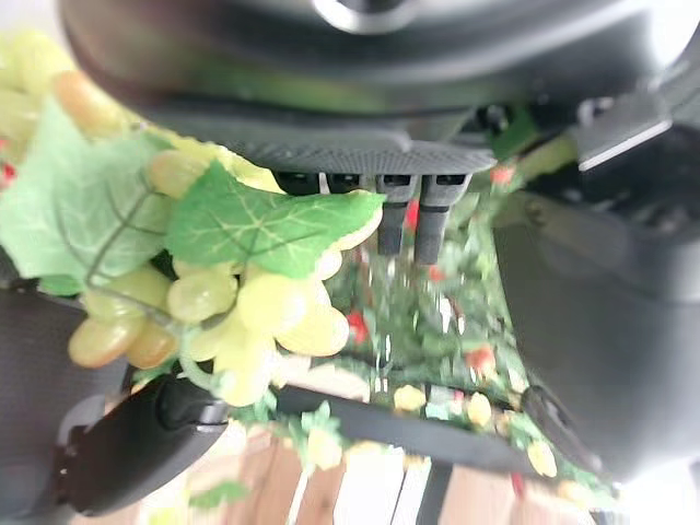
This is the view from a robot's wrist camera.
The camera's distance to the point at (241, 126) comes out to 2.3in.
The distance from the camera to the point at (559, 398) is 3.3in.
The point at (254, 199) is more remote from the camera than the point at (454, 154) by 1.5in.
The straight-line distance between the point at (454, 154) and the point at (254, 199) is 2.7in.
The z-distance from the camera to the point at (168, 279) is 5.3in.
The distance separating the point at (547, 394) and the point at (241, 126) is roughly 3.7in.
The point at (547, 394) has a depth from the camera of 3.4in.
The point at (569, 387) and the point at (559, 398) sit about 0.3in from each other.
